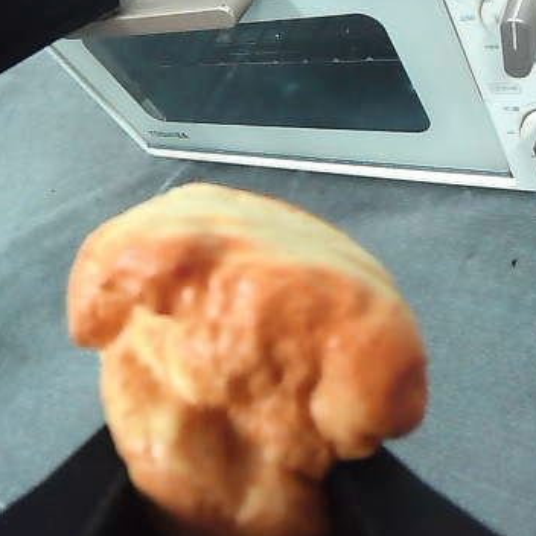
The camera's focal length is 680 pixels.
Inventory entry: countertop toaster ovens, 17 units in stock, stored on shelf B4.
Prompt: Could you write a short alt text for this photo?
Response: A golden-brown lump held in black gripper jaws above a grey surface, with a pale appliance behind it.

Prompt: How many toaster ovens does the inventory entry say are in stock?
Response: 17 units

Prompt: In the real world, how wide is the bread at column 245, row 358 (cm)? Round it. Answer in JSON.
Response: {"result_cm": 4}

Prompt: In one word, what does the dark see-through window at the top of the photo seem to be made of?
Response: Glass

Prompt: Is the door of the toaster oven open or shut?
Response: Shut

